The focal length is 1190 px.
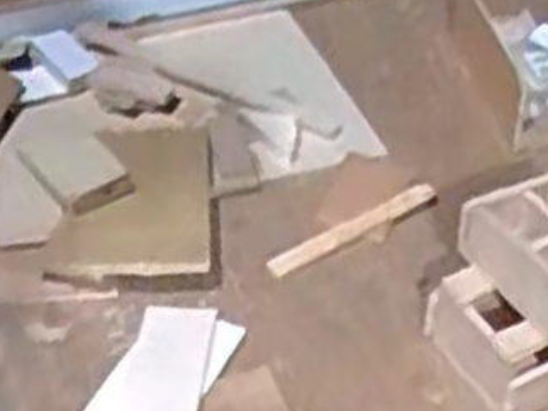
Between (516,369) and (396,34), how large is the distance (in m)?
0.450

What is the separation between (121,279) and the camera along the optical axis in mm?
911

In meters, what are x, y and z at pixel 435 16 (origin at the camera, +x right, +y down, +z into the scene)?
(0.157, -0.184, 1.169)

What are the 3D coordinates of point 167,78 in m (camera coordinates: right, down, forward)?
(-0.099, -0.117, 1.112)

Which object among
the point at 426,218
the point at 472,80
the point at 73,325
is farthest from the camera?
the point at 472,80

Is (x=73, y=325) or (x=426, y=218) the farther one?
(x=426, y=218)

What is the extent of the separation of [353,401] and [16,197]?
32.8 centimetres

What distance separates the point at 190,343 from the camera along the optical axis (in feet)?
2.881

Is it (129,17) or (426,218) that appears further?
(129,17)

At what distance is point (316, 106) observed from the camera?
109.4cm

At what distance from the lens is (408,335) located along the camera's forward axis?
88.8cm

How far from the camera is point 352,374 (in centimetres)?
86.3

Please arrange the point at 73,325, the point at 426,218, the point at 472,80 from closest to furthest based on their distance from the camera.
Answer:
the point at 73,325 → the point at 426,218 → the point at 472,80

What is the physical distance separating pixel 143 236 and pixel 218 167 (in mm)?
113

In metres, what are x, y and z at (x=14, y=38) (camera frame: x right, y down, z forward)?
(-0.247, -0.159, 1.140)

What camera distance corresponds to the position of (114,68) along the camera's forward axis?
111.9 centimetres

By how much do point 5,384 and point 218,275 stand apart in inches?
6.90

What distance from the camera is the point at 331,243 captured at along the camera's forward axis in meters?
0.969

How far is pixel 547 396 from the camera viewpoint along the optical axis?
825 mm

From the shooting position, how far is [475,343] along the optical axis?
0.853 meters

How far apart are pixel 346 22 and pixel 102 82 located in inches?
10.87

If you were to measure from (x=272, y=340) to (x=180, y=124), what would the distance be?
25.5cm

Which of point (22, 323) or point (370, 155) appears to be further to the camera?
point (370, 155)
